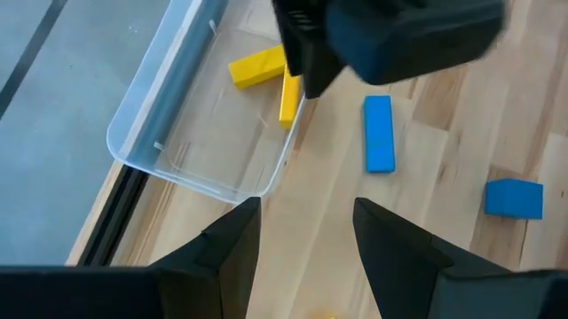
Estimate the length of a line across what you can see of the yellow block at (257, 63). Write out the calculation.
Actual size: about 2.9 cm
Opposite edges: (254, 54), (264, 81)
Size in pixels = sqrt((264 - 254)^2 + (81 - 54)^2) = 29 px
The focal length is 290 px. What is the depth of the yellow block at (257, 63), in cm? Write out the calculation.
Depth = focal length * actual size / size in pixels = 290 * 2.9 / 29 = 29.0 cm
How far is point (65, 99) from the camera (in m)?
1.314
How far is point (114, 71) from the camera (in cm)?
132.3
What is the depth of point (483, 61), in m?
0.299
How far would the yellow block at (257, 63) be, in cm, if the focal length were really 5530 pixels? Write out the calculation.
Depth = focal length * actual size / size in pixels = 5530 * 2.9 / 29 = 553.0 cm
